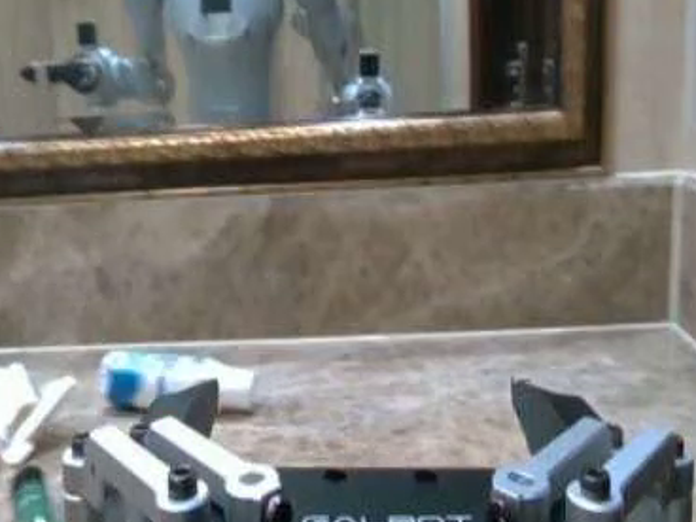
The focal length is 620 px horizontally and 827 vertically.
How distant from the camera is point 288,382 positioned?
0.594 meters

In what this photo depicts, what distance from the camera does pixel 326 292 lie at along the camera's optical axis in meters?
0.669

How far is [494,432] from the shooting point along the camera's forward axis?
506 mm

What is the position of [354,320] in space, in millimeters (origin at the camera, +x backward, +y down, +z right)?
(-672, 47, 7)

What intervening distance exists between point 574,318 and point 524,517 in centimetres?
56.1

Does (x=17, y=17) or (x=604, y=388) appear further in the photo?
(x=17, y=17)

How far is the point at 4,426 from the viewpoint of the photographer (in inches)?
19.80

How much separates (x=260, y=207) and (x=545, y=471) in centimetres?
53.8

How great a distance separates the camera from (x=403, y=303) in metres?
0.663

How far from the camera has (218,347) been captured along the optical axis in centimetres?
67.5

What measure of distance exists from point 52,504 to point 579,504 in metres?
0.412

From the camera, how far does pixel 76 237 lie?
66.8 centimetres

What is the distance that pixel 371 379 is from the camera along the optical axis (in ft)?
1.955

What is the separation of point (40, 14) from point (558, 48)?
7.380 ft

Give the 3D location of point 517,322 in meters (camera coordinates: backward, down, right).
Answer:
(-0.652, 0.047, 0.177)

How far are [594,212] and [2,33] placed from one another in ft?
7.800

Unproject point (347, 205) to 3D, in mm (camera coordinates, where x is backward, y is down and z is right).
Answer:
(-645, -45, -1)

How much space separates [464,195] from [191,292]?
0.304 meters

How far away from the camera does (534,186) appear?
0.626 m

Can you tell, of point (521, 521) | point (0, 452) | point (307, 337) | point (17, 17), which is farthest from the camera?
point (17, 17)

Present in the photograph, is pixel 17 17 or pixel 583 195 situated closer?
pixel 583 195

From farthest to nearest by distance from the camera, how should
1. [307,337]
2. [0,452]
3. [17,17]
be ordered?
[17,17] → [307,337] → [0,452]

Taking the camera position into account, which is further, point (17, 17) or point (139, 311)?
point (17, 17)
